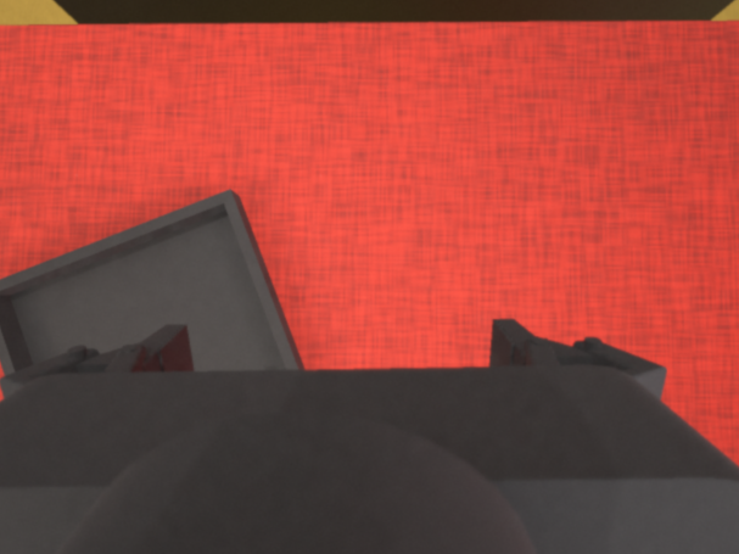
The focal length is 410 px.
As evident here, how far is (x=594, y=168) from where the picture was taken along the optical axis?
0.25 meters

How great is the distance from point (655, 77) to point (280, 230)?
0.814 ft

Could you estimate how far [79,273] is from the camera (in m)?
0.25

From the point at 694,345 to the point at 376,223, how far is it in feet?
0.66

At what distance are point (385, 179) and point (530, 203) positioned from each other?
0.09m

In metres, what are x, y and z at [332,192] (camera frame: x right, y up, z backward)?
(-0.023, 0.052, -0.254)

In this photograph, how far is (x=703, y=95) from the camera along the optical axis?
256mm

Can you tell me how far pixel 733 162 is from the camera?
0.831 feet

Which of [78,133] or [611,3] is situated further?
[611,3]

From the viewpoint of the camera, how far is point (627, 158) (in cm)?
25.4

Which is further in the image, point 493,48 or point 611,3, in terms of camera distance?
point 611,3

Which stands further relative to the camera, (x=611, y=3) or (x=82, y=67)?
(x=611, y=3)

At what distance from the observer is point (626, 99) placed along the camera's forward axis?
256 mm

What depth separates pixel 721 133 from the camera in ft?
0.83

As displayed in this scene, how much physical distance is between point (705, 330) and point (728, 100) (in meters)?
0.14

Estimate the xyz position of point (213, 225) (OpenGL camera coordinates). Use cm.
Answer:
(-9.5, 3.1, -25.0)

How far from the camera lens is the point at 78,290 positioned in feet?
0.82
